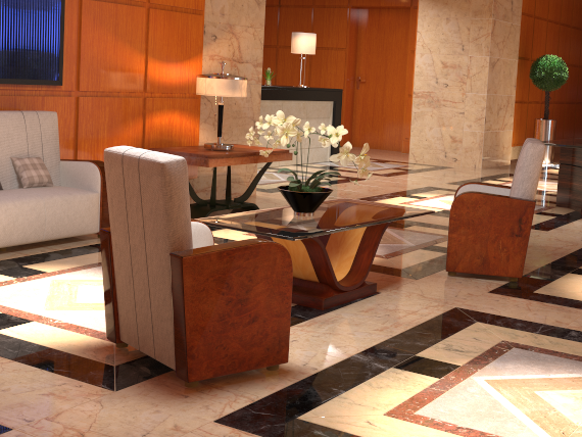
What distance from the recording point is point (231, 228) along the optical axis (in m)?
4.89

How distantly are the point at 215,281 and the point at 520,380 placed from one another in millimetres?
1470

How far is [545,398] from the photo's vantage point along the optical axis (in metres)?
3.89

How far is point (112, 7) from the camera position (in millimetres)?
7689

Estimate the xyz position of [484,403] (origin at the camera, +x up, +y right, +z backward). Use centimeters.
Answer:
(-77, 81, -380)

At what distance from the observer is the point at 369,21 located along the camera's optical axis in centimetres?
1704

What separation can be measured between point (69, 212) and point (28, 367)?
107 inches

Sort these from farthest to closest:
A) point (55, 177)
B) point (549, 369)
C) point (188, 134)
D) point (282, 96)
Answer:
point (282, 96) → point (188, 134) → point (55, 177) → point (549, 369)

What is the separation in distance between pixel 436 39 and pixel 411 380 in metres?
11.2

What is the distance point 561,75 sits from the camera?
15.7 m

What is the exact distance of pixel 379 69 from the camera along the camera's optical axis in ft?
55.9

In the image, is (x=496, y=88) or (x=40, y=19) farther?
(x=496, y=88)

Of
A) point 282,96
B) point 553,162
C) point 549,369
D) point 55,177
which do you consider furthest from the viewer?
point 553,162

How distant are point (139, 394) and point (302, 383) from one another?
0.69 m

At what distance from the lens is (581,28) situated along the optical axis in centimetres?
1909

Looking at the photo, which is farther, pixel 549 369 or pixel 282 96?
pixel 282 96

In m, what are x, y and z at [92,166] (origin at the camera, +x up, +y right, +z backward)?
(0.39, -1.49, -6.87)

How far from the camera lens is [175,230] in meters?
3.73

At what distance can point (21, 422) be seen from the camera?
11.2 ft

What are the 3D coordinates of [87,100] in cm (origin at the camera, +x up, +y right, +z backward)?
(99, -170, -761)

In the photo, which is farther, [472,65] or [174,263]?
[472,65]

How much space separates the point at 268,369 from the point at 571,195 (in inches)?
269

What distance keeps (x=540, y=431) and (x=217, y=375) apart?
133 centimetres
